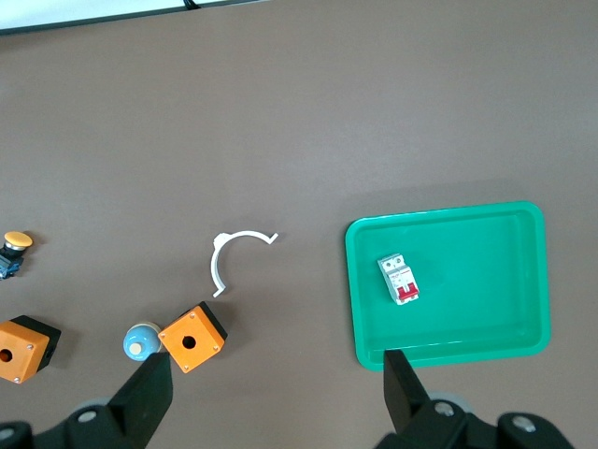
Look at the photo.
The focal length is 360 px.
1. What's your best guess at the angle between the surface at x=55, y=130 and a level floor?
0 degrees
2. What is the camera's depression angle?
86 degrees
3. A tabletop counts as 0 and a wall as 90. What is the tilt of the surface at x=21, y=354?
3 degrees
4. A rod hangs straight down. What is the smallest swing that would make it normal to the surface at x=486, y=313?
0 degrees
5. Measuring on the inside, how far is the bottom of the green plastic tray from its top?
2.3 cm
